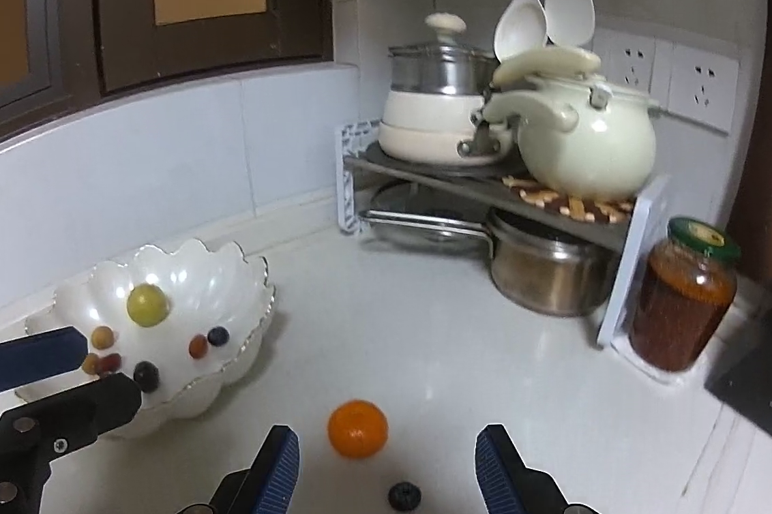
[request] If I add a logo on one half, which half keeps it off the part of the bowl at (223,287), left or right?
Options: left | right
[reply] right
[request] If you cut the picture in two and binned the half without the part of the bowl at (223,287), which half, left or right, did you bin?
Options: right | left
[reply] right
